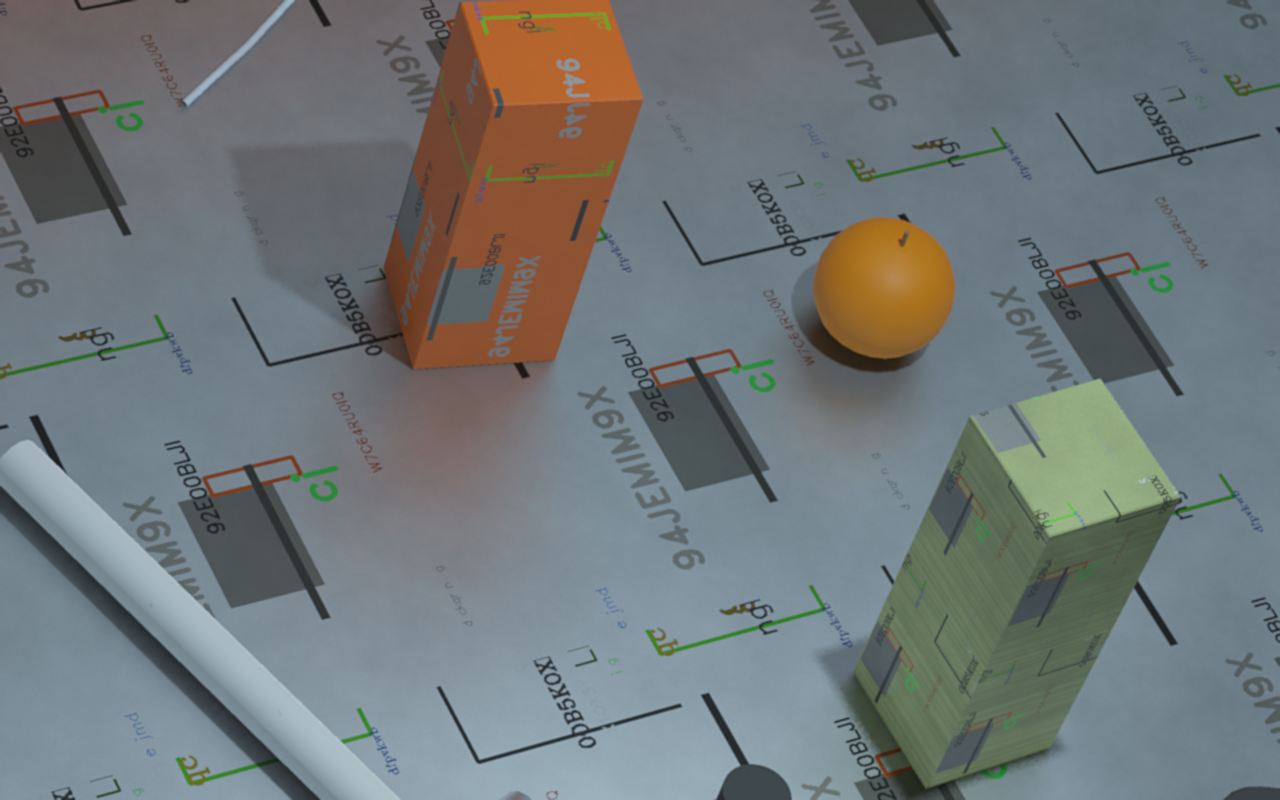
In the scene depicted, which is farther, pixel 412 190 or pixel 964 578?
pixel 412 190

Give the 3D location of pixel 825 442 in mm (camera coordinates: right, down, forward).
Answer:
(92, 21, 2254)

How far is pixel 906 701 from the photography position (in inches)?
83.75

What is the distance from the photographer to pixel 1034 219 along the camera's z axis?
238.6 centimetres

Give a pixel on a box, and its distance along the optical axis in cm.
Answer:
(1014, 581), 201.8 cm

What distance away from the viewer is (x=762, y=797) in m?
1.90

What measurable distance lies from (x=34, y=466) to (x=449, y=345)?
22.7 centimetres

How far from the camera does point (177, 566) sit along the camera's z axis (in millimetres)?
2113

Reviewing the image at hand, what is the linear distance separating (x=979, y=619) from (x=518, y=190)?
0.30 m

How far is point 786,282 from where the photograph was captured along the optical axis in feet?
7.60

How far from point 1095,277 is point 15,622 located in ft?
2.05

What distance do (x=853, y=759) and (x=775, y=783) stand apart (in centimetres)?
23.3

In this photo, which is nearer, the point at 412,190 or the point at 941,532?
the point at 941,532

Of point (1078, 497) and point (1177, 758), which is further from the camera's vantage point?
point (1177, 758)

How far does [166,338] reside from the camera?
2198mm

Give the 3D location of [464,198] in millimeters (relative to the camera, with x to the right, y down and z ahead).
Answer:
(-82, -95, 2126)

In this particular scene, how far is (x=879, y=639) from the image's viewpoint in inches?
84.08

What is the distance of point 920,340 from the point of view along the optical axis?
2.27m
